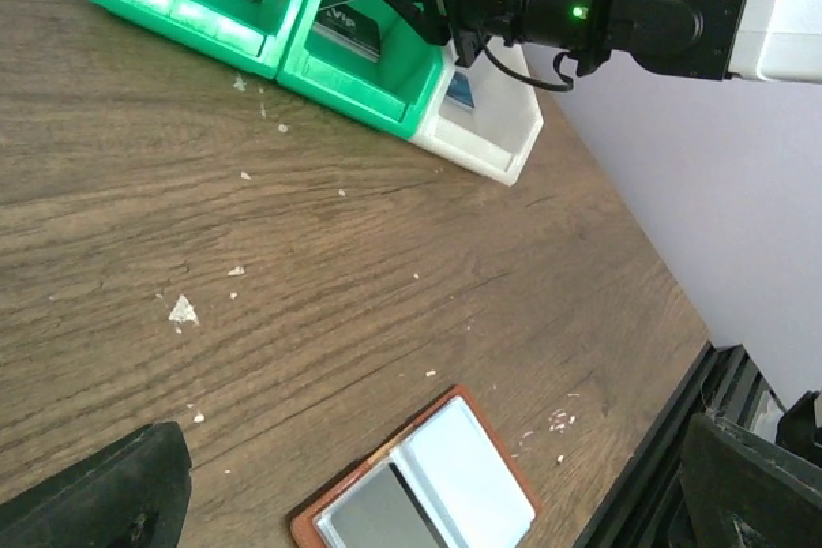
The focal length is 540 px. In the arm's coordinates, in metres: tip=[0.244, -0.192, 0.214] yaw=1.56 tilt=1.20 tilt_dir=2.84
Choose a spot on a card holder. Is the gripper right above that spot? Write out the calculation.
Card holder: at (427, 499)
Going straight down, the gripper lands: below the picture
Gap right in the picture: about 0.137 m
Gap up in the picture: about 0.051 m
Picture right, in the arm's axes = (cos(yaw), sin(yaw)) = (cos(1.56), sin(1.56)) = (0.011, 1.000)
Picture up, in the arm's axes = (-sin(yaw), cos(yaw)) = (-1.000, 0.011)
Move = gap right * picture right + gap up * picture up = 0.137 * (0.011, 1.000) + 0.051 * (-1.000, 0.011) = (-0.049, 0.138) m
Goal = tip + move = (0.244, -0.192) + (-0.049, 0.138) = (0.195, -0.054) m
Length of the move = sqrt((-0.049)^2 + 0.138^2) = 0.146 m
Lined up (within 0.02 m)? 0.146 >= 0.02, so no
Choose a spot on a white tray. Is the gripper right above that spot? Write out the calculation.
White tray: at (481, 145)
Going straight down, the gripper lands: below the picture
Gap right in the picture: about 0.169 m
Gap up in the picture: about 0.352 m
Picture right, in the arm's axes = (cos(yaw), sin(yaw)) = (cos(1.56), sin(1.56)) = (0.011, 1.000)
Picture up, in the arm's axes = (-sin(yaw), cos(yaw)) = (-1.000, 0.011)
Move = gap right * picture right + gap up * picture up = 0.169 * (0.011, 1.000) + 0.352 * (-1.000, 0.011) = (-0.350, 0.173) m
Goal = tip + move = (0.244, -0.192) + (-0.350, 0.173) = (-0.106, -0.019) m
Length of the move = sqrt((-0.350)^2 + 0.173^2) = 0.390 m
Lined up (within 0.02 m)? 0.390 >= 0.02, so no
